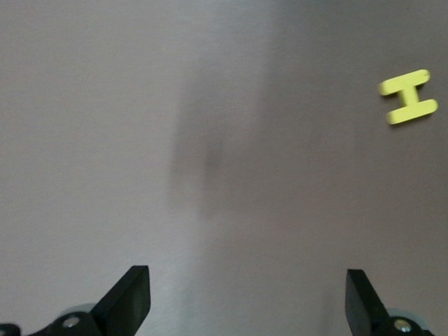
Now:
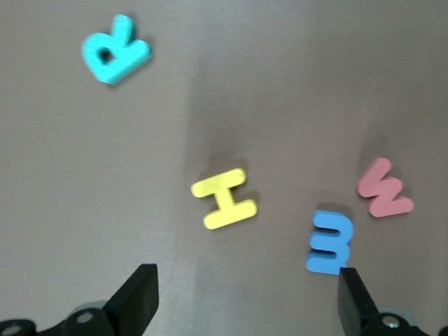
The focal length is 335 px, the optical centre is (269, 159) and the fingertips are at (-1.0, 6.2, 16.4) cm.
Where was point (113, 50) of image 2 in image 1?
out of view
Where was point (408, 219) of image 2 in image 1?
out of view
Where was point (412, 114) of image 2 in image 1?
out of view
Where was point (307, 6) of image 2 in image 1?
out of view
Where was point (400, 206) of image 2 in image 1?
out of view
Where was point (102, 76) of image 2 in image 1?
out of view
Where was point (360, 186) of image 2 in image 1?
out of view
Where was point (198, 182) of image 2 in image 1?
[389, 79]
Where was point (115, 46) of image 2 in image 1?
out of view
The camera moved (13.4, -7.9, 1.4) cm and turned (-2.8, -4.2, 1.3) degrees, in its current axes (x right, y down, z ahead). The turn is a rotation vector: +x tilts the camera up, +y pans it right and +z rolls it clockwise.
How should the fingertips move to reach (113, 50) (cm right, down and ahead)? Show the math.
Same point in image 1: out of view, so can't triangulate
Depth by eye ~ 18.5 cm
Right of the camera = (x - centre x) * depth / focal length = (113 - 269) * 18.5 / 335 = -8.6 cm
Down from the camera = (y - centre y) * depth / focal length = (50 - 159) * 18.5 / 335 = -6.0 cm
From the fingertips = (right, down, depth) - fingertips = (-8.6, -6.0, 18.5) - (-1.0, 6.2, 16.4) = (-7.6, -12.2, 2.1) cm
Between the fingers? no
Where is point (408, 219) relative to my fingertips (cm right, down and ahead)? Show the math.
Same point in image 1: out of view, so can't triangulate
Depth by eye ~ 20.3 cm
Right of the camera = (x - centre x) * depth / focal length = (408 - 269) * 20.3 / 335 = 8.4 cm
Down from the camera = (y - centre y) * depth / focal length = (219 - 159) * 20.3 / 335 = 3.6 cm
From the fingertips = (right, down, depth) - fingertips = (8.4, 3.6, 20.3) - (-1.0, 6.2, 16.4) = (9.4, -2.6, 3.9) cm
Between the fingers? no
